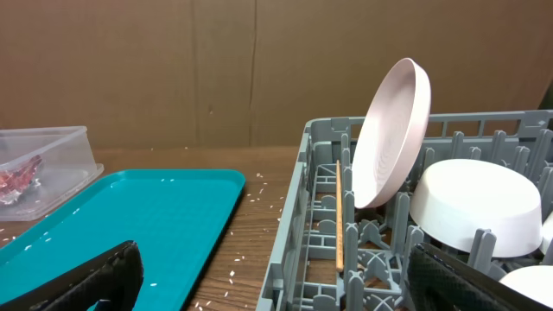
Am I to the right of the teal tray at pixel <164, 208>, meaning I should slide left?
Yes.
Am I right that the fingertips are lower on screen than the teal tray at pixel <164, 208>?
Yes.
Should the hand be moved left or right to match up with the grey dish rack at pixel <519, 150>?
Right.
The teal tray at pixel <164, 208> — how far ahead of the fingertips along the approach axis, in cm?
30.3 cm.
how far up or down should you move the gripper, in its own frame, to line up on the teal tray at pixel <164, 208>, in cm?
Down: 19.8 cm.
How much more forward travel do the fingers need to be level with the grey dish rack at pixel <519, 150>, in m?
0.270 m.
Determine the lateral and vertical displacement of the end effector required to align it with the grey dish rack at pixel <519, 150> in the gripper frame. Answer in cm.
Right: 32.7 cm, down: 7.9 cm.
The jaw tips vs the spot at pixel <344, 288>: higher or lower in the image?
Higher.
